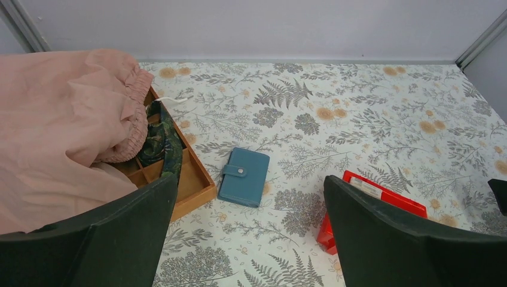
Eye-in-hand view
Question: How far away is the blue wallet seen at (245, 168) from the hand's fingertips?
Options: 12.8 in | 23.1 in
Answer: 12.8 in

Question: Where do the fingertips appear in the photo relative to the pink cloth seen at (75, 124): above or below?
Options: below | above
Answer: below

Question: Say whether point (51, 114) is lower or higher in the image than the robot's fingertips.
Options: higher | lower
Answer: higher

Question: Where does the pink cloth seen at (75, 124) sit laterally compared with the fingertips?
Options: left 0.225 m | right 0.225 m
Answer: left 0.225 m

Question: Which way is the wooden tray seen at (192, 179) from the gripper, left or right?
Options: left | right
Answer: left

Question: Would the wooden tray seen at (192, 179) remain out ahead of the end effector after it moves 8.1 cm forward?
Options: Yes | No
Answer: Yes

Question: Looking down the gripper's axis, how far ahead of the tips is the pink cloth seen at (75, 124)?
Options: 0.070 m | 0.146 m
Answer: 0.146 m

